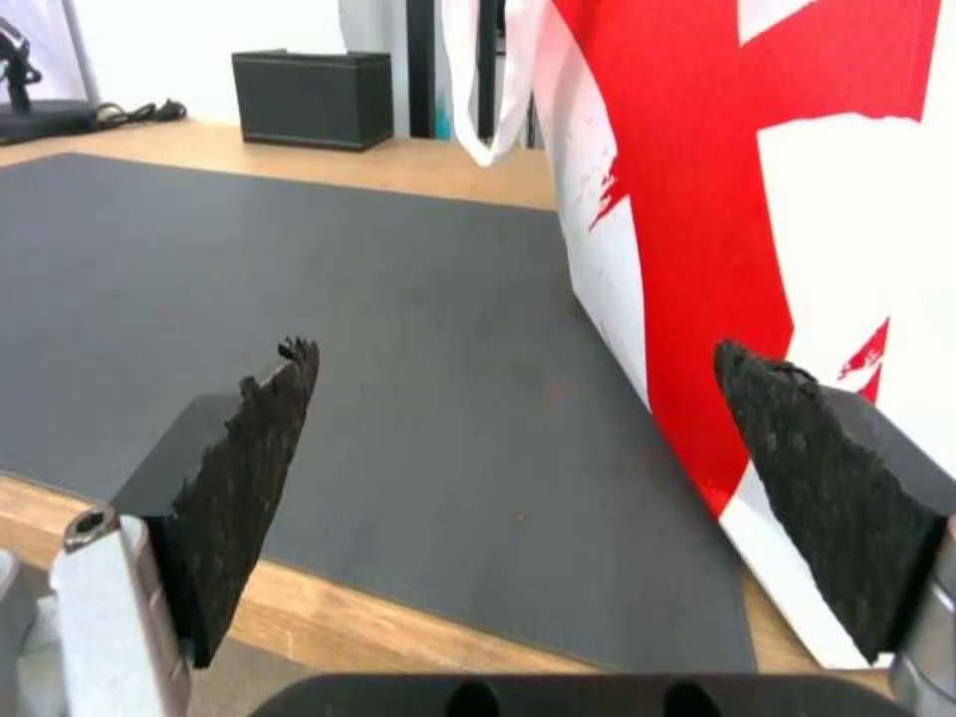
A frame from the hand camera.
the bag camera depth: 156mm
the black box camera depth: 700mm
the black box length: 228mm
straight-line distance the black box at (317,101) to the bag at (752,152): 673mm
